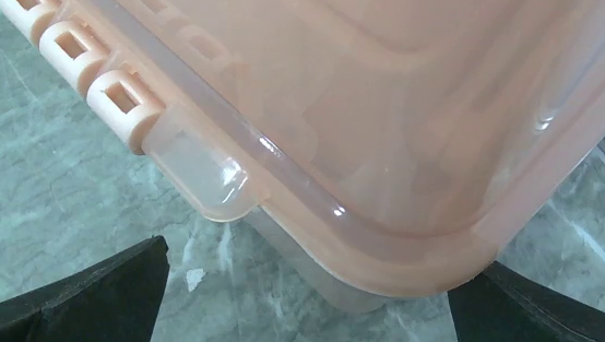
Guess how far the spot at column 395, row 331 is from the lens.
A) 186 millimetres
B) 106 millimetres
A) 186 millimetres
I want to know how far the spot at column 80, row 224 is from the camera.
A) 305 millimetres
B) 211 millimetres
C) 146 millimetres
B) 211 millimetres
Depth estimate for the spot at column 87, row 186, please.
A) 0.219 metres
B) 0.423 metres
A) 0.219 metres
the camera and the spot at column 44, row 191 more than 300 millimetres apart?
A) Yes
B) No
B) No
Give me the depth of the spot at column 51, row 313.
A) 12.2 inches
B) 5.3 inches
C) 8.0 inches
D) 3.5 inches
D) 3.5 inches
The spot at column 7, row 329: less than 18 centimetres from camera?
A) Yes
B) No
A) Yes
